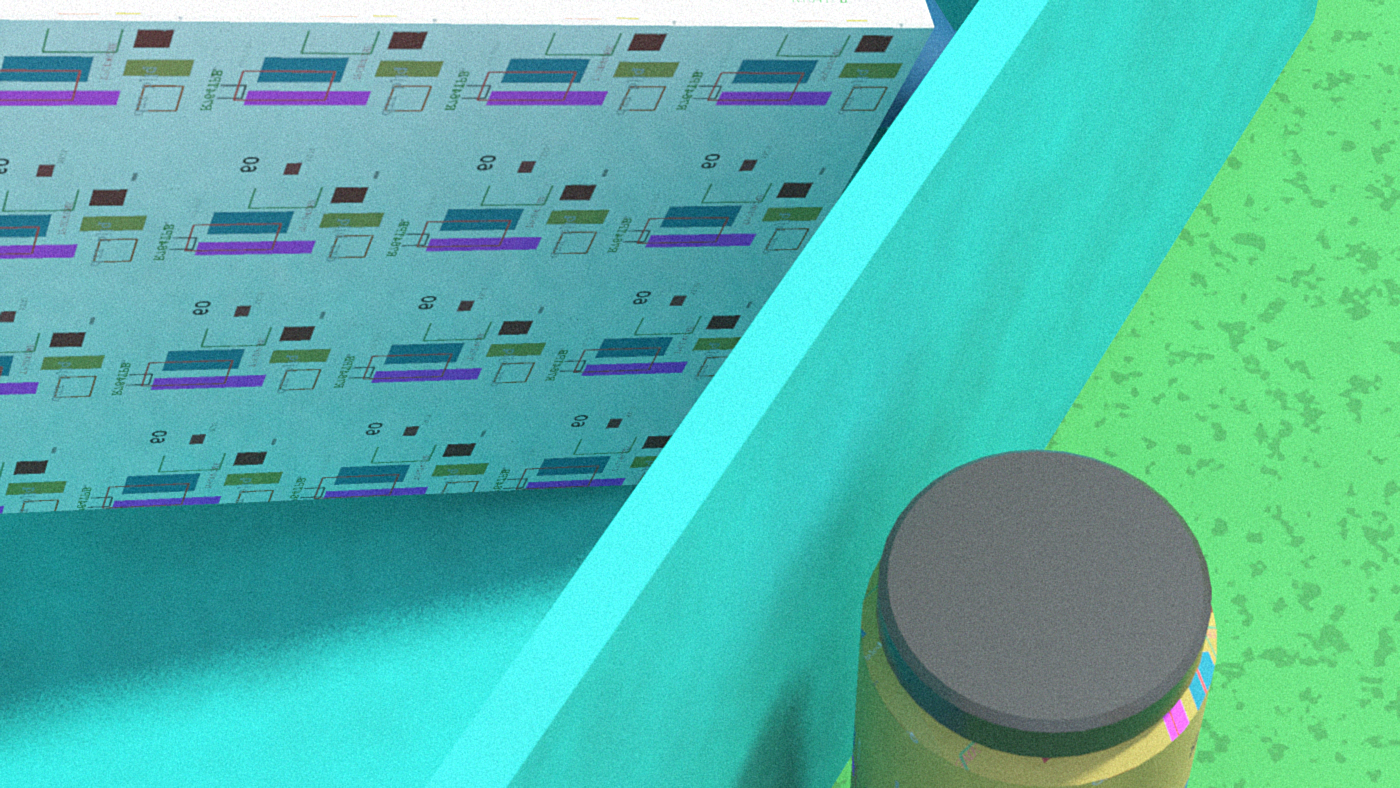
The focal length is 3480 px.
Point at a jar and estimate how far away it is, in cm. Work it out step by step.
Position in the image: (1034, 633)
Endpoints: (861, 618), (1213, 618)
Size in pixels = 1213 - 861 = 352 px
True size ≈ 7.8 cm
Distance from the camera = focal length · true size / size in pixels = 3480 · 7.8 / 352 = 77.1 cm
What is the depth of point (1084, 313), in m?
0.932
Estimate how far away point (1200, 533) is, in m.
0.946
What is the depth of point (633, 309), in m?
0.869
